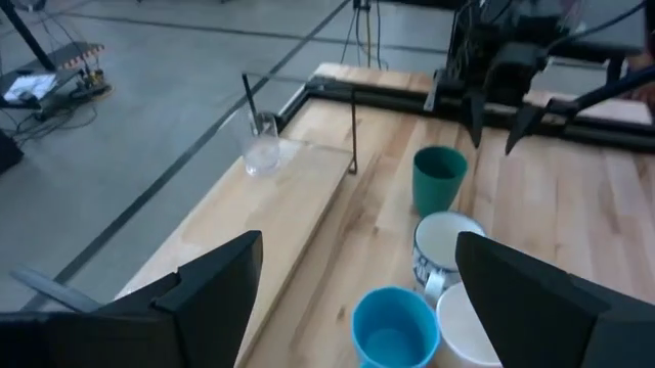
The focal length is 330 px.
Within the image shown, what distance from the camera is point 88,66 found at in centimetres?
293.3

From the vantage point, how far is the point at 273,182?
560 mm

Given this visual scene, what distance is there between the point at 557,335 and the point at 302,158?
54.6cm

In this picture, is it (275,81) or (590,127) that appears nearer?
(590,127)

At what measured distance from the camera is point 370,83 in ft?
2.71

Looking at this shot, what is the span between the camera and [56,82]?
2489 mm

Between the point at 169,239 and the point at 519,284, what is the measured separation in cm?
50.9

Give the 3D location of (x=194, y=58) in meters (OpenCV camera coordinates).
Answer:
(-1.240, -1.177, 3.018)

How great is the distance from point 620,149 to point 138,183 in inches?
83.44

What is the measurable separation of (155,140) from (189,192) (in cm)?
63.1

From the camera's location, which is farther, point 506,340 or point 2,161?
point 2,161

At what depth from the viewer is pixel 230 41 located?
3245mm

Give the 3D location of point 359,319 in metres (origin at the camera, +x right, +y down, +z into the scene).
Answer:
(0.032, 0.144, 0.359)

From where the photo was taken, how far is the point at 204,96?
2.55 m

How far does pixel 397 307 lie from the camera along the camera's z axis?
14.96 inches

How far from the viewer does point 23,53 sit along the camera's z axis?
3.12 m

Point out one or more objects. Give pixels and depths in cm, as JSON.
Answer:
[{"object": "blue cup", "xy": [394, 327], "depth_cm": 40.8}]

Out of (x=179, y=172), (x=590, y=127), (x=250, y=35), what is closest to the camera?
(x=590, y=127)
